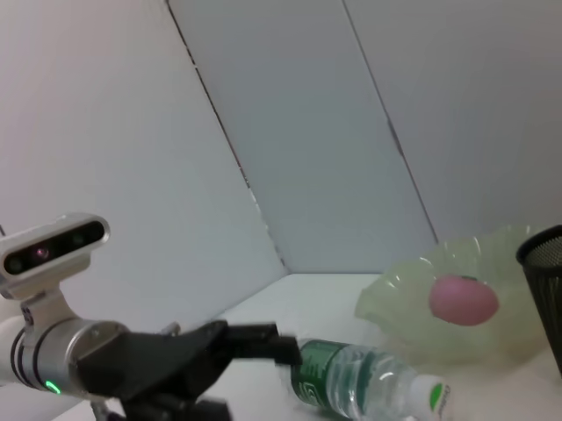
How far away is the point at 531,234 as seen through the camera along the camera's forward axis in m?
0.566

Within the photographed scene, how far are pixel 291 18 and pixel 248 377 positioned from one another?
473 millimetres

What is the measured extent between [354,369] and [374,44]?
0.386 meters

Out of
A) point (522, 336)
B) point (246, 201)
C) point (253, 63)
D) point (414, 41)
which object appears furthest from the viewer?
point (246, 201)

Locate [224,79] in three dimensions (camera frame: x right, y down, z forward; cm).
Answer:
(-10.8, -22.9, 92.1)

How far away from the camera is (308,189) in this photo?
0.866 meters

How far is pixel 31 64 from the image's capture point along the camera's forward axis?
0.842 metres

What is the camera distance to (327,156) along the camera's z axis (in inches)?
31.20

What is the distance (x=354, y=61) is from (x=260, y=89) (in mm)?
222

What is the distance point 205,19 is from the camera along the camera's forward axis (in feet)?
2.915

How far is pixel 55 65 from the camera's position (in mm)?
860

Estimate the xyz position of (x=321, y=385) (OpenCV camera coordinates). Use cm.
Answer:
(3.0, 14.8, 45.5)

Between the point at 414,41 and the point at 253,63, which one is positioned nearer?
the point at 414,41

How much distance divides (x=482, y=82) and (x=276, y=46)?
332 millimetres

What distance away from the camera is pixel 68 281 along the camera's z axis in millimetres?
849

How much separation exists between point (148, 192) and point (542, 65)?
0.645 m

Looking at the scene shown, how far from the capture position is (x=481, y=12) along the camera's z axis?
51.8cm

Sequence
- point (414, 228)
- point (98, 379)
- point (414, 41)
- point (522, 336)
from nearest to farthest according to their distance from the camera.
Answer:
point (98, 379) < point (522, 336) < point (414, 41) < point (414, 228)

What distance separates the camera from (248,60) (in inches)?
33.29

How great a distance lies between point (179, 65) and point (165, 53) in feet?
0.099

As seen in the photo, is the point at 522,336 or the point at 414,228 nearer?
the point at 522,336

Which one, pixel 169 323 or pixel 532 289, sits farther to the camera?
pixel 169 323

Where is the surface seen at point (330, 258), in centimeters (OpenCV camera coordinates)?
(7.4, 7.9, 90.1)
